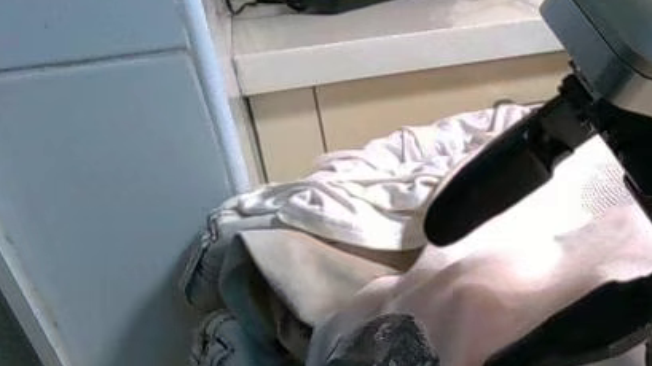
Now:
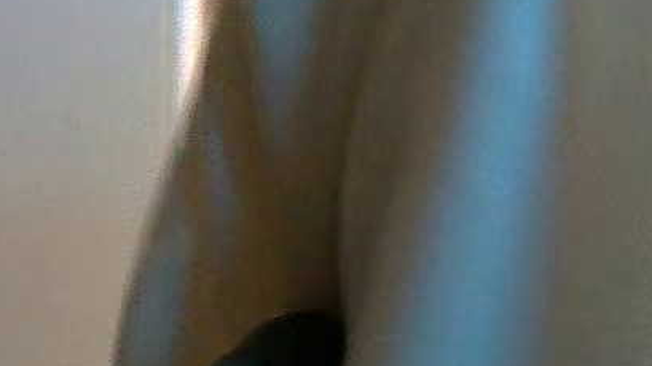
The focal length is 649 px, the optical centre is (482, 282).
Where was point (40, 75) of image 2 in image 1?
out of view
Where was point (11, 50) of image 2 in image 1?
out of view
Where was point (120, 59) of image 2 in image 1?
out of view
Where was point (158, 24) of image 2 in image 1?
out of view
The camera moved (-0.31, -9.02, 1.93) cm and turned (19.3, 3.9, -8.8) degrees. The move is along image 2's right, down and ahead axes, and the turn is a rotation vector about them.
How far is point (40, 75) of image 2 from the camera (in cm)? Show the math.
Same point in image 1: out of view, so can't triangulate
Depth ≈ 27.0 cm
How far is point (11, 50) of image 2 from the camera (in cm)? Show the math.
Same point in image 1: out of view, so can't triangulate
Depth ≈ 26.3 cm
